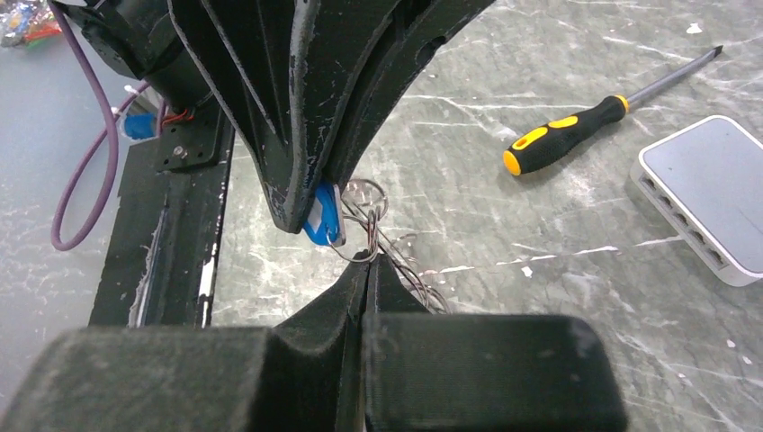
Q: Is the blue tag at (324,224) found on the right side of the jaws from the camera's view? Answer in JSON.
A: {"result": false}
Q: I want to know the distance between the gripper fingertips and the yellow-and-black screwdriver at (542,148). Answer in cm. Answer in JSON.
A: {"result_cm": 19}
Q: Find the depth of the blue tag at (324,224). Answer in cm. Answer in JSON.
A: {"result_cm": 12}
